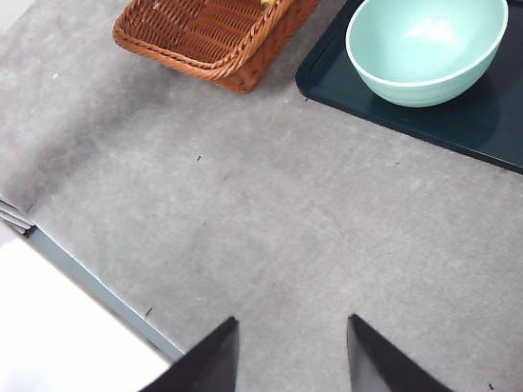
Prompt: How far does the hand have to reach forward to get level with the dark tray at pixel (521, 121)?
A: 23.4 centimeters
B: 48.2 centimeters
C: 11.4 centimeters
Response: A: 23.4 centimeters

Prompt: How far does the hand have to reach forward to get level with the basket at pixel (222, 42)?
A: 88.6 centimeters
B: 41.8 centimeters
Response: B: 41.8 centimeters

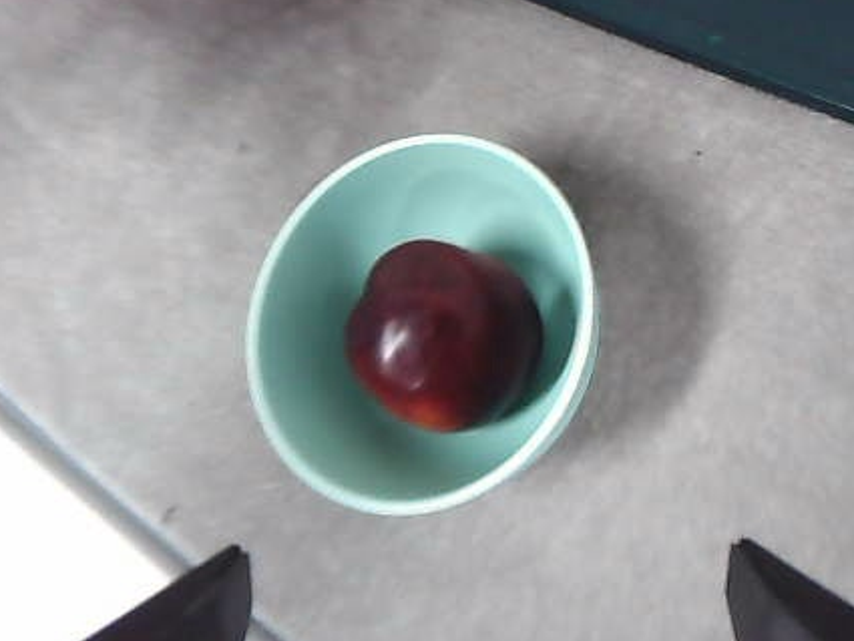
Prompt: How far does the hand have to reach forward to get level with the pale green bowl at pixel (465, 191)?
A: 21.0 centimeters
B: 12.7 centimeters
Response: A: 21.0 centimeters

